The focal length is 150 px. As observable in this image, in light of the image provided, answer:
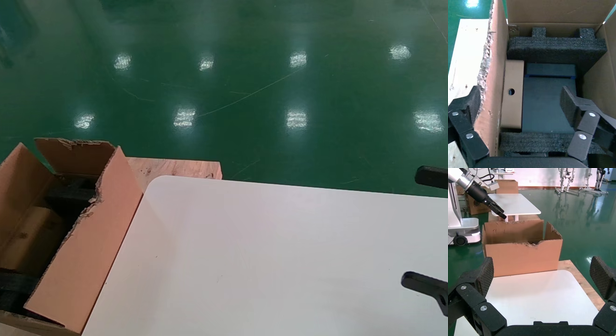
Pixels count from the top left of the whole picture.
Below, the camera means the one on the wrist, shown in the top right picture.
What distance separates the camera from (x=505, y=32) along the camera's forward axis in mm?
394

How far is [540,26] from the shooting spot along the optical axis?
0.452 metres

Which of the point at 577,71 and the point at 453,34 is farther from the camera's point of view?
the point at 453,34

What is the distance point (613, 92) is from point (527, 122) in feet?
0.760

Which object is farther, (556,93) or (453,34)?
(453,34)

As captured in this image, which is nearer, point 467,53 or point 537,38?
point 537,38

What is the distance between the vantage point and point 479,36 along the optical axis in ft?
3.855

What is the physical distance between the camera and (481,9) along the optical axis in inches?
51.60

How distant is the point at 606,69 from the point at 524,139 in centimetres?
27.8

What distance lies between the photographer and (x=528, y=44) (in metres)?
0.423

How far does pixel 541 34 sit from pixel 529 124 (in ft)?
0.857

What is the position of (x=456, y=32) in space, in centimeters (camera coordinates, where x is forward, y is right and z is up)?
(124.9, -65.5, 45.0)

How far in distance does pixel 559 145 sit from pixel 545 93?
0.158m

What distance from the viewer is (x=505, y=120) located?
40.0 centimetres

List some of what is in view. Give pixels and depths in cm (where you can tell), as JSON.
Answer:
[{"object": "large box", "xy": [497, 91]}, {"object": "small box", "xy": [513, 95], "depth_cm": 42.0}]

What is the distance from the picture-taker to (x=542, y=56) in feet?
1.482

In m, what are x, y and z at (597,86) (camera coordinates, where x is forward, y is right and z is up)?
(0.462, 0.185, -0.007)

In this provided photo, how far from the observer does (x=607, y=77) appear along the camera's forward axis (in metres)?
0.419
